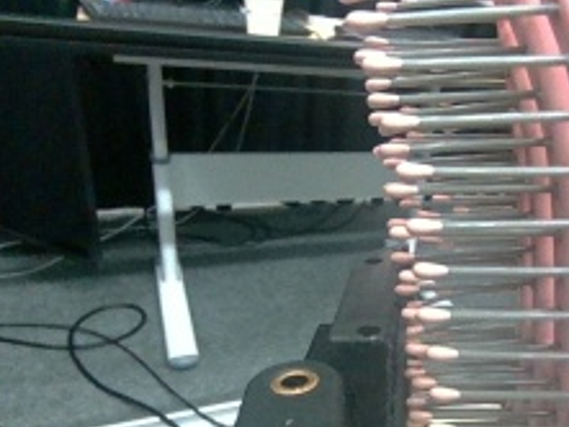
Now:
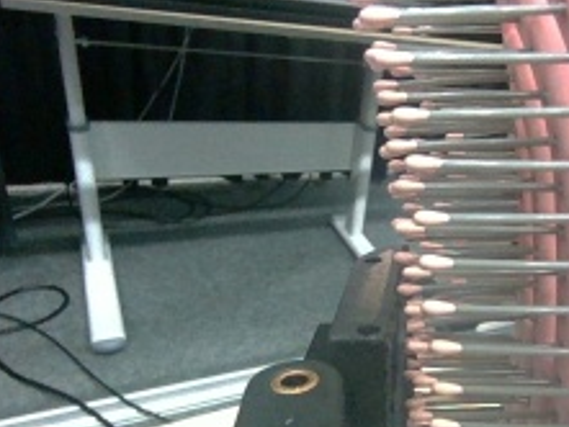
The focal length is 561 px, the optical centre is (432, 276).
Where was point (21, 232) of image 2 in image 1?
[105, 254]
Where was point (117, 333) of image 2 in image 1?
[191, 350]
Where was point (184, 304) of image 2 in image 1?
[249, 324]
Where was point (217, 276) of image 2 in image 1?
[278, 297]
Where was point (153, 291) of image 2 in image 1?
[220, 311]
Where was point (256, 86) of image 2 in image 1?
[316, 118]
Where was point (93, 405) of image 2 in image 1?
[172, 416]
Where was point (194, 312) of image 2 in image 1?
[258, 331]
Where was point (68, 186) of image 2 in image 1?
[146, 211]
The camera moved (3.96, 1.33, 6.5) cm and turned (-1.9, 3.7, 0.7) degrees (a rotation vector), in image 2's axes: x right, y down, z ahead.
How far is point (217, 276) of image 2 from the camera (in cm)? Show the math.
In image 1: (278, 297)
Lens distortion: small
Without the rotation = (278, 297) rotated by (1.9, -3.7, -0.7) degrees = (239, 281)
Shift in x = 239 − 217 = 22 px
Pixels from centre = 239 − 432 = -193 px
Depth = (focal length × move right − pixels from centre × move ahead) ÷ shift = (561 × 3.96 − (-193) × 6.5) ÷ 22 = (2221.56 − (-1254.5)) ÷ 22 = 3476.06 ÷ 22 = 158.0 cm
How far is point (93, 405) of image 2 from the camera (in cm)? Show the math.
In image 1: (172, 416)
Lens distortion: small
Without the rotation = (172, 416) rotated by (1.9, -3.7, -0.7) degrees = (131, 404)
Shift in x = 131 − 93 = 38 px
Pixels from centre = 131 − 432 = -301 px
Depth = (focal length × move right − pixels from centre × move ahead) ÷ shift = (561 × 3.96 − (-301) × 6.5) ÷ 38 = (2221.56 − (-1956.5)) ÷ 38 = 4178.06 ÷ 38 = 109.9 cm
